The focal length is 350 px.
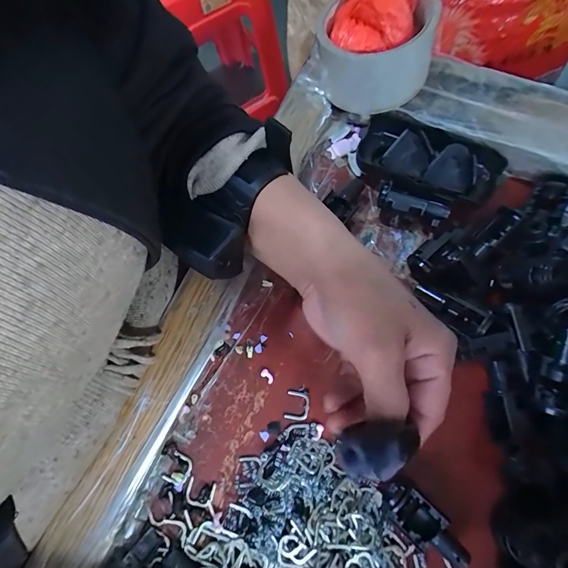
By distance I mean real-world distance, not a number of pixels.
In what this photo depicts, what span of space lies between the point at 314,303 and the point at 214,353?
10.3cm

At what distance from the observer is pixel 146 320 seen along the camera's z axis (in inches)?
9.32

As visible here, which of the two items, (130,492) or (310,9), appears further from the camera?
(310,9)

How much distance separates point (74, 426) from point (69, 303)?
0.384ft

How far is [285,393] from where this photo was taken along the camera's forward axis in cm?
25.2

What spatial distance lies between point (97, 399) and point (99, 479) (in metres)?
0.059

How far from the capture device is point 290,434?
242 mm

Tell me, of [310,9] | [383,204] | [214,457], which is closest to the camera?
[214,457]

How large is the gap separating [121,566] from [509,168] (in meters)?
0.398

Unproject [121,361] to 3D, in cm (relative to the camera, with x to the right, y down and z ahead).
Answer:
(-10.1, 4.8, 21.7)

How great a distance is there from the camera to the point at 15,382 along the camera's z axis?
4.60 inches

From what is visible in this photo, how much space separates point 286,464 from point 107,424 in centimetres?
11.8

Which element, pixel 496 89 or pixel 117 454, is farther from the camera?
pixel 496 89

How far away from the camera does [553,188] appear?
274mm

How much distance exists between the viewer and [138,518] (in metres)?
0.232

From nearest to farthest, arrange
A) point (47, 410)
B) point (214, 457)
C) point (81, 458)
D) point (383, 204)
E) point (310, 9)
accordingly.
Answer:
point (47, 410), point (81, 458), point (214, 457), point (383, 204), point (310, 9)

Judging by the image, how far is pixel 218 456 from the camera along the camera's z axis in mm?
243

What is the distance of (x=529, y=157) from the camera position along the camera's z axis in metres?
0.273

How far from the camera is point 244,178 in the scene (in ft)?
0.689

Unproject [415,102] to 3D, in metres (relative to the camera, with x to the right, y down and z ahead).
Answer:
(0.107, -0.147, 0.283)

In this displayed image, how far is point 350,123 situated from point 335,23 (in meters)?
0.074

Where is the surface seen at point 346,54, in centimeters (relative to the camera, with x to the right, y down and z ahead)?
(4.6, -16.8, 25.7)

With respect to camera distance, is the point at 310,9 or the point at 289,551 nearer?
the point at 289,551
